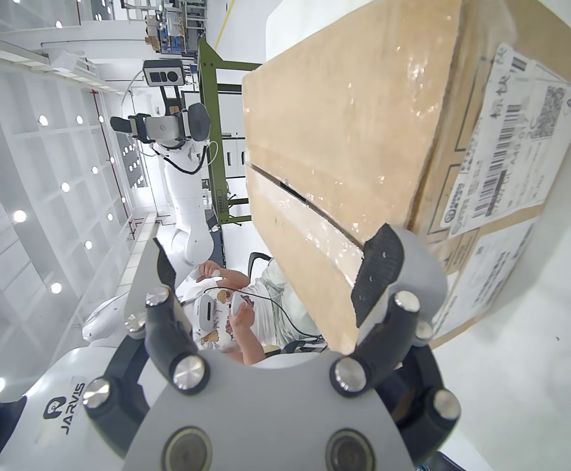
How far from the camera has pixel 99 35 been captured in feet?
14.745

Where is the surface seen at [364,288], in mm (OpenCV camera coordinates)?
(35, 25, 86)

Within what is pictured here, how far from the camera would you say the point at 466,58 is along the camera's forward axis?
67mm

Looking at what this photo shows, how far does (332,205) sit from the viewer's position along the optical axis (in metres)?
0.144

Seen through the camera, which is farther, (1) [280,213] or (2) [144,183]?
(2) [144,183]

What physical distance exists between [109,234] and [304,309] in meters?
6.893

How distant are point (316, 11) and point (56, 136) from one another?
21.514 feet

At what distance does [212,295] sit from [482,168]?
0.898 metres

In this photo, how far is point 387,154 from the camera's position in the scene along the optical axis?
0.097 m

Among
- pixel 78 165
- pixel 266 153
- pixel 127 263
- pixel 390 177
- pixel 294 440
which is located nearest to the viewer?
pixel 294 440

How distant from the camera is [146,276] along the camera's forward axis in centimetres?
9.2

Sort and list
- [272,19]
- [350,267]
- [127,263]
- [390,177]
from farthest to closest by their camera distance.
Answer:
[127,263], [272,19], [350,267], [390,177]

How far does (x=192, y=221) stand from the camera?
1.816 ft

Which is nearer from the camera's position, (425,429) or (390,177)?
(425,429)

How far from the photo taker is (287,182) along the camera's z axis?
20.4cm

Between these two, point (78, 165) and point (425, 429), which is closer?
point (425, 429)

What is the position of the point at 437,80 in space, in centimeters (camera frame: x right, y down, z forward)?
(6.0, -5.5, 7.3)

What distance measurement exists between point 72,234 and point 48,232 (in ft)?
2.019

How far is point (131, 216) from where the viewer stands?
638.4 centimetres

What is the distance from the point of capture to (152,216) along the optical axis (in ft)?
21.008

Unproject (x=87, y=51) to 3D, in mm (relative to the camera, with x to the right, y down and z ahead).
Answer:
(-4476, -4201, 4537)

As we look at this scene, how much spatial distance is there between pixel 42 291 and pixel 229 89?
5199 mm

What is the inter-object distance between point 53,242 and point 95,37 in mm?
4818
